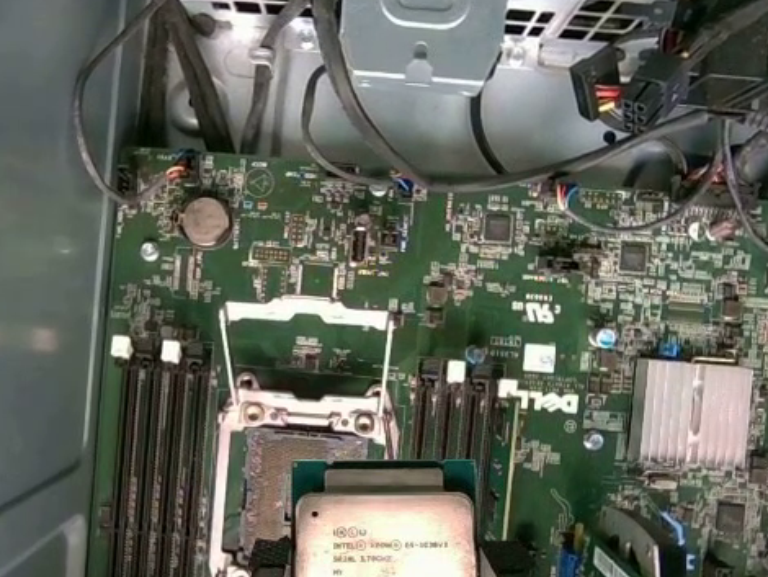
Prompt: How broad is the finned heatsink?
Response: 4.7 cm.

Prompt: In three-dimensional space, how far apart are the finned heatsink near column 688, row 407 and the cpu cover near column 308, row 311?
Response: 16.2 cm.

Prompt: What's the depth of the cpu cover in this frame?
Response: 27.4 cm.

